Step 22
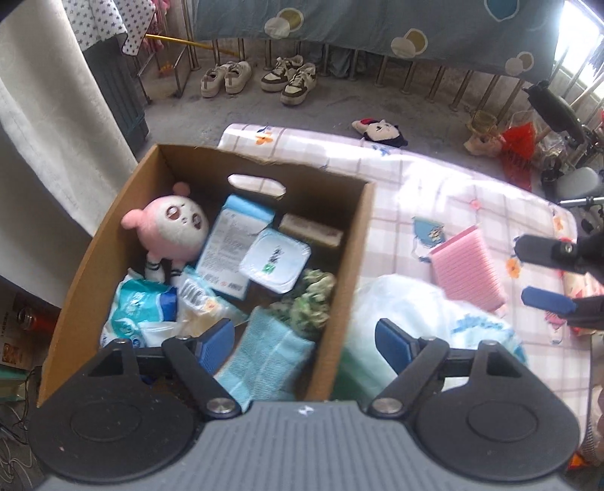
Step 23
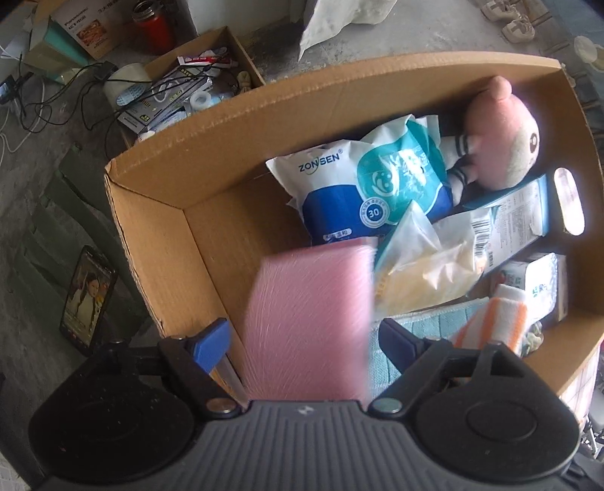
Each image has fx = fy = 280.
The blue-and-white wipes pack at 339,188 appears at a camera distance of 181 millimetres.
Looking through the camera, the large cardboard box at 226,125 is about 116 millimetres away.
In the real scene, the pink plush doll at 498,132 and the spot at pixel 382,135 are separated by 103 millimetres, point to point.
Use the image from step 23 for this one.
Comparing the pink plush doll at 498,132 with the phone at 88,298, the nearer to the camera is the pink plush doll.
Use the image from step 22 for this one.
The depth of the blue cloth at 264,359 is 262 millimetres.
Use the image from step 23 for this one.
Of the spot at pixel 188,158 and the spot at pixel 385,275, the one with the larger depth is the spot at pixel 385,275.
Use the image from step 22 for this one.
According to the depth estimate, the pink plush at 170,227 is 308 millimetres from the camera.
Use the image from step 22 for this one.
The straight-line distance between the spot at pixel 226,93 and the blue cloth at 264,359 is 1393 millimetres.
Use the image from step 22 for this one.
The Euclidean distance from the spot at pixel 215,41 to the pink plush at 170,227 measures 1534 millimetres.
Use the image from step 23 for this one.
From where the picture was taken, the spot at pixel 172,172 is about 137 millimetres away.
